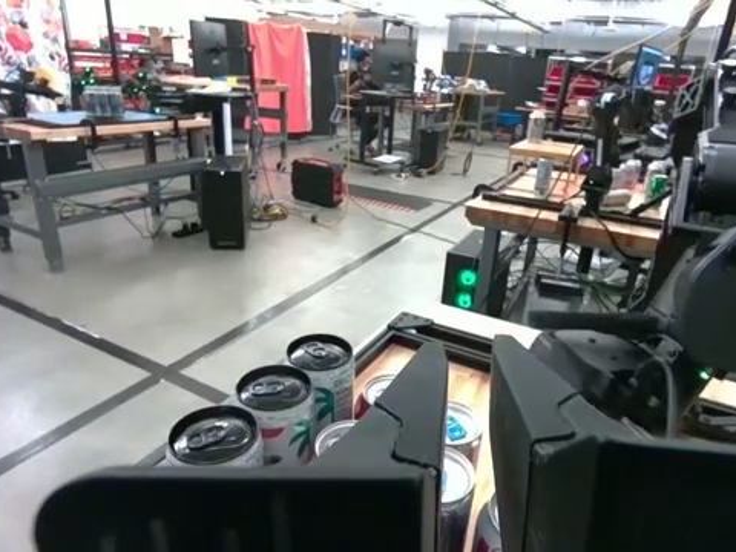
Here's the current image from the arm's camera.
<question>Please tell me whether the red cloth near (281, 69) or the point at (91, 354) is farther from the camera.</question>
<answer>the red cloth near (281, 69)</answer>
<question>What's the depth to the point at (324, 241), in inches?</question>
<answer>about 156.6 in</answer>
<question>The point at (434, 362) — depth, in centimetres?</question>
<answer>about 9.1 cm</answer>
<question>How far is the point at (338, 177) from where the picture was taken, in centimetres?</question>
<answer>about 489.0 cm</answer>
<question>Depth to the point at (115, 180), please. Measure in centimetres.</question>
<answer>about 349.4 cm</answer>
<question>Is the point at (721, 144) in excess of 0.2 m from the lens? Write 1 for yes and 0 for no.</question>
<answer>1</answer>
